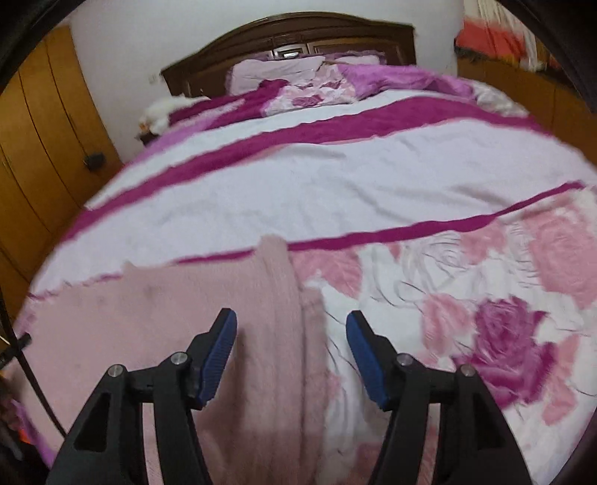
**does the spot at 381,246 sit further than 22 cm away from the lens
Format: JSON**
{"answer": false}

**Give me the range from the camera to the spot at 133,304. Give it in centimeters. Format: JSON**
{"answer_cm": 17.3}

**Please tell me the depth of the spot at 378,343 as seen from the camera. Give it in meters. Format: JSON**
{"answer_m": 0.084}

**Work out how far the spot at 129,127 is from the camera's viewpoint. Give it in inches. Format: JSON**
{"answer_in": 62.5}

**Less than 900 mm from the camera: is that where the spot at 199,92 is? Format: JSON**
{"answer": false}

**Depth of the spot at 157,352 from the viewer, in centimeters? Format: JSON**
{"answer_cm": 13.7}

